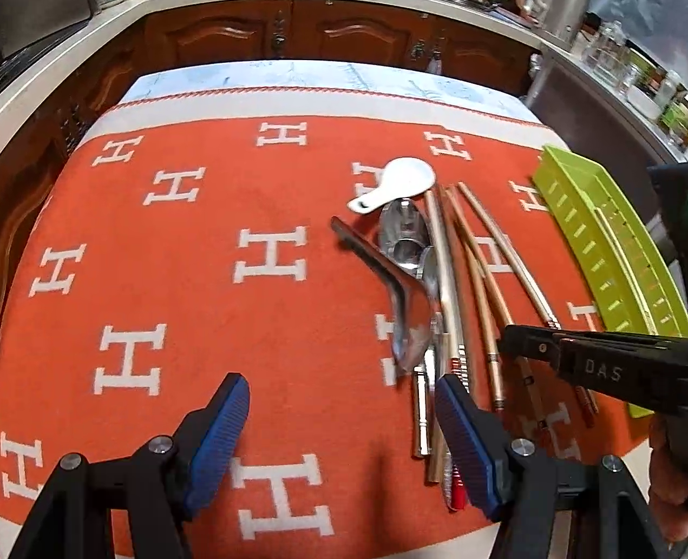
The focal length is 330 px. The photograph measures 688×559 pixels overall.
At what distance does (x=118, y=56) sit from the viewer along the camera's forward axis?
0.44 meters

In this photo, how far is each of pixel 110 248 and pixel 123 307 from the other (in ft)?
0.19

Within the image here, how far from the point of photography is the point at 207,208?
0.24 metres

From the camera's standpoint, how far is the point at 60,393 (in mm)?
142

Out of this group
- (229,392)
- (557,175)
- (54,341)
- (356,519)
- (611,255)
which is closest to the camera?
(229,392)

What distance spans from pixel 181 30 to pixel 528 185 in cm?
80.4

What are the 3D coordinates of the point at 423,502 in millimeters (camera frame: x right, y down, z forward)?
(44, 120, 147)

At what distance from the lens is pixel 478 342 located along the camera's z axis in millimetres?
207

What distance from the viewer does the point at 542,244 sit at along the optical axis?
0.27m

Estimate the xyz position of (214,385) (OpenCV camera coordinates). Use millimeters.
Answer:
(-72, 58, 168)

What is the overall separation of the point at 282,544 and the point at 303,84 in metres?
0.47

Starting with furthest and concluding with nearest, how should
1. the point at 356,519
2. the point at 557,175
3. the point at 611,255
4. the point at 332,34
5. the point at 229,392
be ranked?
the point at 332,34 > the point at 557,175 > the point at 611,255 > the point at 356,519 > the point at 229,392

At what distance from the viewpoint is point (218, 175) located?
25.9 centimetres

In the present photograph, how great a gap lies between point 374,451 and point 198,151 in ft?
0.94

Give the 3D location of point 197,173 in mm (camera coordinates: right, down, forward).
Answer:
(-126, -93, 258)

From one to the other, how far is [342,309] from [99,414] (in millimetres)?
166

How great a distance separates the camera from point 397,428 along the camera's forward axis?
0.17 meters

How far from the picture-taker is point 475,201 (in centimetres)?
28.1

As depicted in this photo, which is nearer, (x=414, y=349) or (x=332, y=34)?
(x=414, y=349)

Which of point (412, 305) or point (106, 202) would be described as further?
point (106, 202)

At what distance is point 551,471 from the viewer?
0.06 meters

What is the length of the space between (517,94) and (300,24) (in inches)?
28.26

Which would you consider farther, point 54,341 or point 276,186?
point 276,186
